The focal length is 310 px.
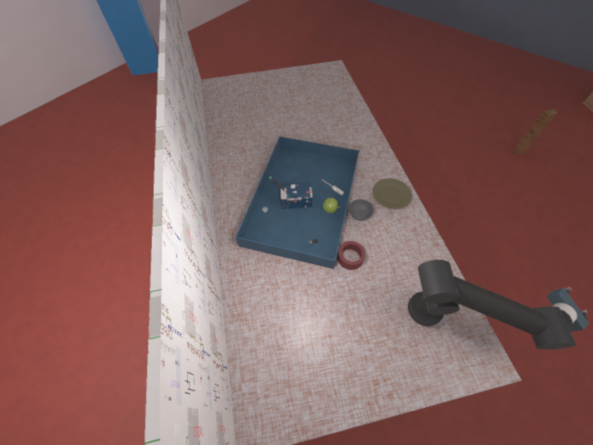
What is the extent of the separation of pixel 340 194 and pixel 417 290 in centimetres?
52.2

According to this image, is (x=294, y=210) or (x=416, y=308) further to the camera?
(x=294, y=210)

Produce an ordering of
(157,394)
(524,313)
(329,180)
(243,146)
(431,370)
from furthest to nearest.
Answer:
(243,146), (329,180), (431,370), (524,313), (157,394)

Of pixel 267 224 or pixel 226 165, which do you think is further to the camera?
pixel 226 165

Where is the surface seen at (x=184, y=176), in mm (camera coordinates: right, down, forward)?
(-338, -139, 926)

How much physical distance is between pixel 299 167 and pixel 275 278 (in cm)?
58.8

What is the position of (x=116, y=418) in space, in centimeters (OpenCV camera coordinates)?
(-91.2, 99.1, 154.9)

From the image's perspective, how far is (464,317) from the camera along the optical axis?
110.0 cm

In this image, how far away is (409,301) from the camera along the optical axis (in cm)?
111.7

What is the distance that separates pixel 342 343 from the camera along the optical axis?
1057 mm

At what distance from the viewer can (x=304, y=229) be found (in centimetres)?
130.7

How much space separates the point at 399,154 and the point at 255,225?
5.570 ft

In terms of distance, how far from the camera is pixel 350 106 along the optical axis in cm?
176.0

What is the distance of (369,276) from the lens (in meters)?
1.189

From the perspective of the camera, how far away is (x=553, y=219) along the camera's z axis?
2.172 metres

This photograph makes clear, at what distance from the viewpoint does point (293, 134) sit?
64.33 inches

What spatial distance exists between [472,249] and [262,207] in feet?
4.946
